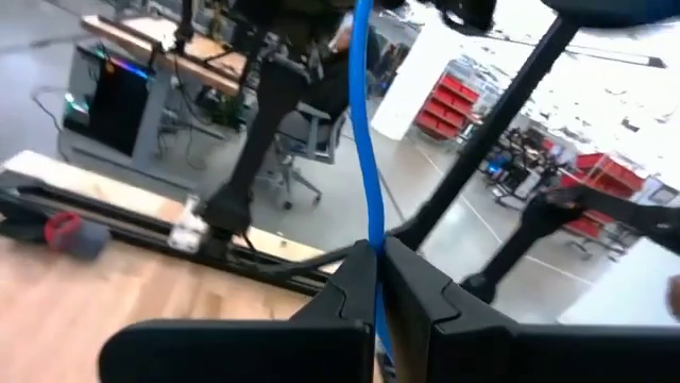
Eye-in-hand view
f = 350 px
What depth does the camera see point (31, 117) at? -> 2.05 m
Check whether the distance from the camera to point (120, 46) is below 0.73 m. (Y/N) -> N
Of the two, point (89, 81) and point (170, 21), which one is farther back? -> Point (170, 21)
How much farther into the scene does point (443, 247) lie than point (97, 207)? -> 2.80 m
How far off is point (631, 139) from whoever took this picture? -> 4.24 m
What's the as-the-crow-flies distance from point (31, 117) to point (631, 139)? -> 5.91 m
